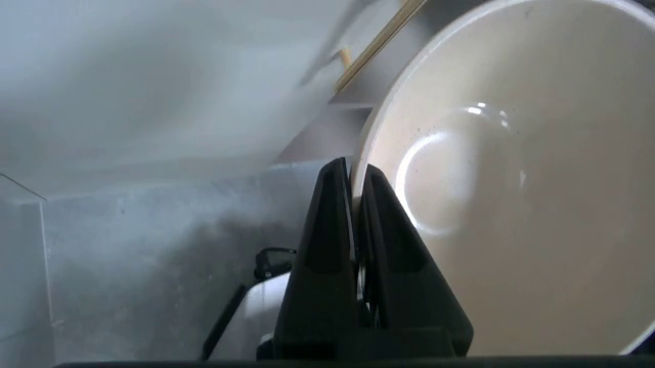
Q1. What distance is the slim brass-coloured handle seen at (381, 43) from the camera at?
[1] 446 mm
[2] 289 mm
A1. 2

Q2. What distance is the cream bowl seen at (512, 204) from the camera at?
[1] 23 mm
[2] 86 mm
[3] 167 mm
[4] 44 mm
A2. 3

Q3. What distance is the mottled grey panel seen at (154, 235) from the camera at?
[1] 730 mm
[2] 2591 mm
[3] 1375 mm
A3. 1

